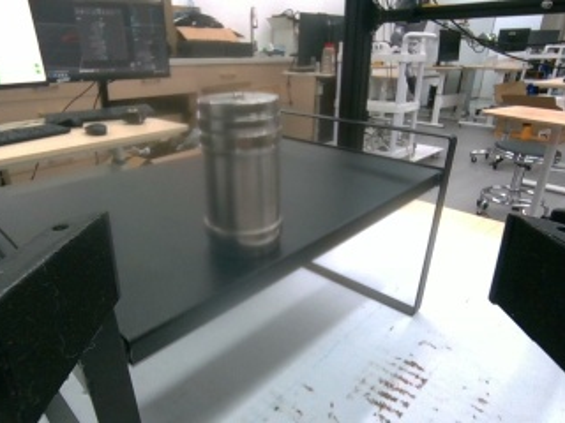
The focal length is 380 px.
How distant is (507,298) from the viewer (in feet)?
0.29

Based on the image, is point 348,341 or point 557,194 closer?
point 348,341

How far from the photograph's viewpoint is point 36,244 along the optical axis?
0.225ft

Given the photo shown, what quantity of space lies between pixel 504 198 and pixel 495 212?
0.309 feet

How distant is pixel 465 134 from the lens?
13.843 feet

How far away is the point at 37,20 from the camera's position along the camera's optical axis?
1368mm

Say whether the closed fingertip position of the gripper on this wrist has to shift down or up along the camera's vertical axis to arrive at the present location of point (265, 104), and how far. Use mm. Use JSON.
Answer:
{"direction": "up", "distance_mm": 56}

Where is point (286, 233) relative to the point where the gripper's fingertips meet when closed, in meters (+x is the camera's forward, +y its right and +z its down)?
(0.114, -0.002, 0.005)

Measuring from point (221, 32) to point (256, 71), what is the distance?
1.247 ft

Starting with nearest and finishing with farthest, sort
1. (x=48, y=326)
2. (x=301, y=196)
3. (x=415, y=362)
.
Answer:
(x=48, y=326)
(x=301, y=196)
(x=415, y=362)

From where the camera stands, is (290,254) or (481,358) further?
(481,358)

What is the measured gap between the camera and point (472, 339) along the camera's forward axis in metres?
0.36

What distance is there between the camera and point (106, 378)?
133 mm

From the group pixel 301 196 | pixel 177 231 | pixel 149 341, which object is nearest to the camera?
pixel 149 341

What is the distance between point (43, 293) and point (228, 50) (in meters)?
3.09

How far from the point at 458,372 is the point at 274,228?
0.768 ft

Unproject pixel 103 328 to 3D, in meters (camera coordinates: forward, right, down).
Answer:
(0.126, -0.060, 0.040)

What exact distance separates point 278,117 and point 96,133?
1.30 metres

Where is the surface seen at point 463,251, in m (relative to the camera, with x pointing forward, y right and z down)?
(0.521, 0.241, 0.053)

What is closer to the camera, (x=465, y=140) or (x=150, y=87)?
(x=150, y=87)

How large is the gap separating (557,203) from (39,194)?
9.685 feet

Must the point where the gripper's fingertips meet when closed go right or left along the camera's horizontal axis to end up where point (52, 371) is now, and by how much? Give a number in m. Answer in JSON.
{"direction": "left", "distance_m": 0.043}

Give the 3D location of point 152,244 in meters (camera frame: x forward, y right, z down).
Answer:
(0.212, -0.073, 0.018)

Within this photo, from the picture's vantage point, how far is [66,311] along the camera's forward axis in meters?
0.07

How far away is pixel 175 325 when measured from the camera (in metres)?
0.16

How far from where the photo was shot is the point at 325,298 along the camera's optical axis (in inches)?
16.41

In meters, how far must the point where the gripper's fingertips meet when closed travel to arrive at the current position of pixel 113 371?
0.08
